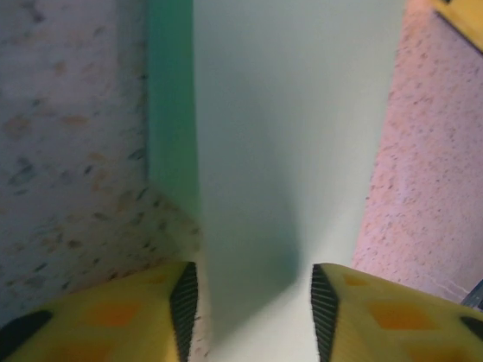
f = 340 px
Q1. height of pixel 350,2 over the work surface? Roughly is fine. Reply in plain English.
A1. Relative to the work surface, the height of pixel 350,2 is 0 cm.

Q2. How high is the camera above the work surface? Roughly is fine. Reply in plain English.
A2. The lens's height over the work surface is 7 cm.

